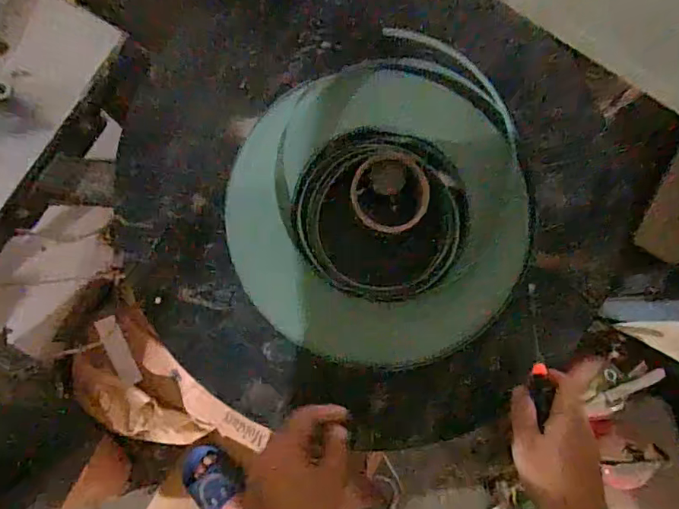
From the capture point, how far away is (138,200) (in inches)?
23.28

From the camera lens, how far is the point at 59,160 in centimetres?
59.4

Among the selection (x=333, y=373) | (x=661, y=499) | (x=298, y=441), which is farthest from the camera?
(x=661, y=499)

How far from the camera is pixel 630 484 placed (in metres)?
0.982

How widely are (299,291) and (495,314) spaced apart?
0.716ft

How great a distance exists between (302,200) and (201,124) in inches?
5.82

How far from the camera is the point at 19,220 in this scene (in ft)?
1.939

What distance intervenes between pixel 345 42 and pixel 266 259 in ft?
0.887

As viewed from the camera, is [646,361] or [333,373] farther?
[646,361]

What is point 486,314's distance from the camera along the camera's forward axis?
56.8 cm

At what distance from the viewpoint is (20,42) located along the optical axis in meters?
0.592

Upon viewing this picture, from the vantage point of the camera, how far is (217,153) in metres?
0.587

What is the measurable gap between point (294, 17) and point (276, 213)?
23.2 cm

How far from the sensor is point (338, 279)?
57.1 centimetres

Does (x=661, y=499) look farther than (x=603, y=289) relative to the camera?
Yes

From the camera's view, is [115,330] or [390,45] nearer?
[390,45]

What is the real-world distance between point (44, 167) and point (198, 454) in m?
0.826

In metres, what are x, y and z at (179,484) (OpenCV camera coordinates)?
(-0.383, 0.551, 1.260)

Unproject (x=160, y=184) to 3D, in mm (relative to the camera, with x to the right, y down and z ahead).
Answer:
(-200, -78, 591)

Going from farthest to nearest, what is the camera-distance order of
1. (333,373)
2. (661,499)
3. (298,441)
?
(661,499)
(333,373)
(298,441)

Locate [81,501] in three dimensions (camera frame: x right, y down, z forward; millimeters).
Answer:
(-670, 646, 1386)

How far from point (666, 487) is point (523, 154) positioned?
80.5cm

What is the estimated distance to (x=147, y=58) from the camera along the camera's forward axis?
59.6 centimetres
